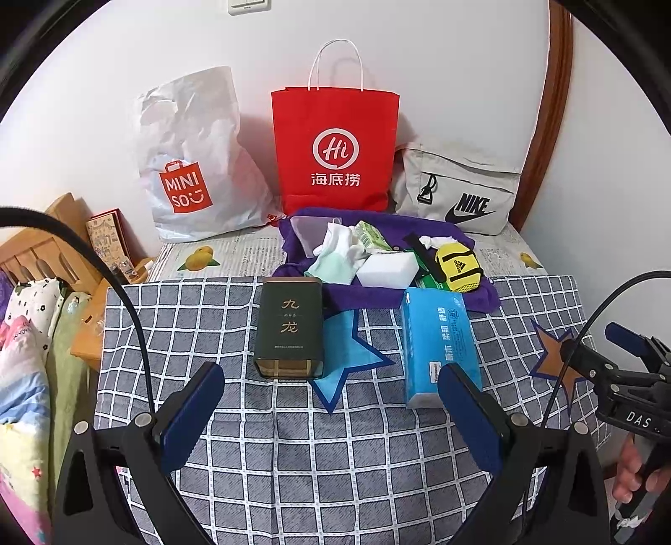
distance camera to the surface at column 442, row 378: 10.5 cm.
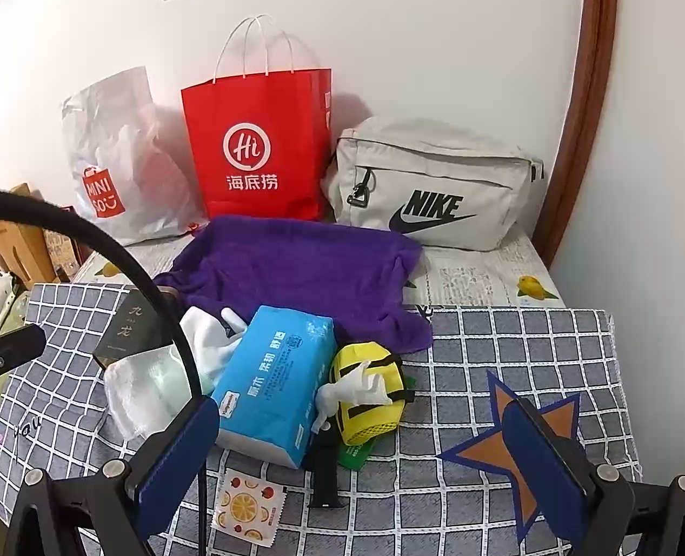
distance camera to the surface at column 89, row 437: 26.7 cm.
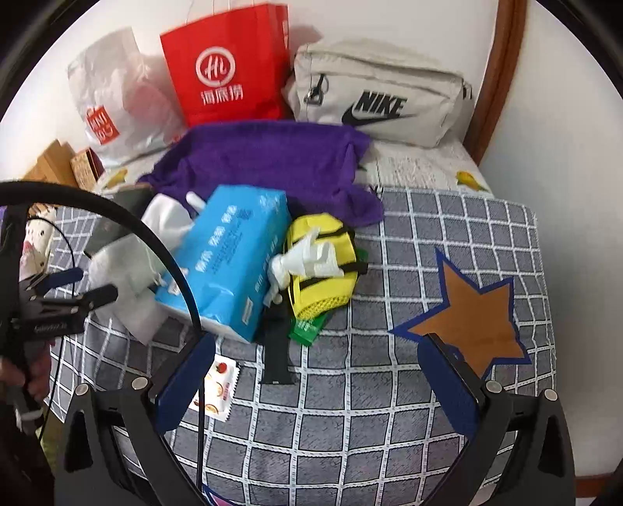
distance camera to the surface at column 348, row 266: 21.1 cm.
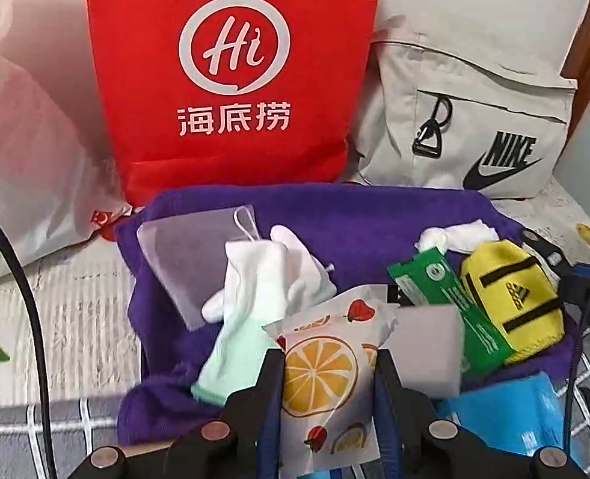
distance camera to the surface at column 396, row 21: 32.9 cm.
